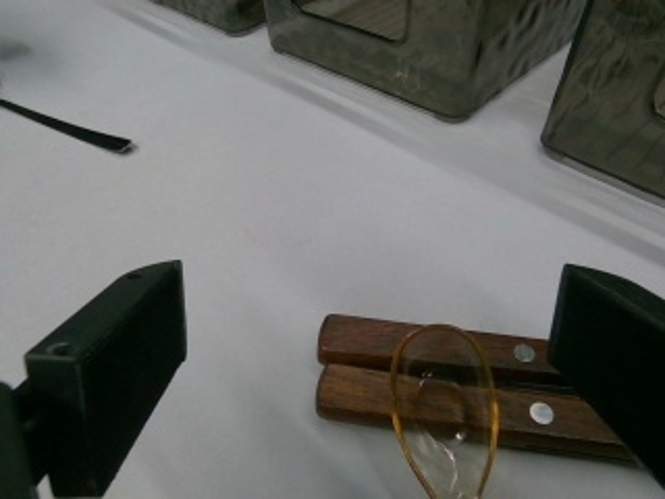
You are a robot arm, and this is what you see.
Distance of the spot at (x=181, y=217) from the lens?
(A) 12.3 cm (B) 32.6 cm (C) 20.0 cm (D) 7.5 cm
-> C
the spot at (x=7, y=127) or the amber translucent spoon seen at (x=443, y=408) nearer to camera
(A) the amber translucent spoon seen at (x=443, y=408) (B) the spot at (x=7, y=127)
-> A
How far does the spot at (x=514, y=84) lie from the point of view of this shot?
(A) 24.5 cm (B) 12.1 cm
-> A
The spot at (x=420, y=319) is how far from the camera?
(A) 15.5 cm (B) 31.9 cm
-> A
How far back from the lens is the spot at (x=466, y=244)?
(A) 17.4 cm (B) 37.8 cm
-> A
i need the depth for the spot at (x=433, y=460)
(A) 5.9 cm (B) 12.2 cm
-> B
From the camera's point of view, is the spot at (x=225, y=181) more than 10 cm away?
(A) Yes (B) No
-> A
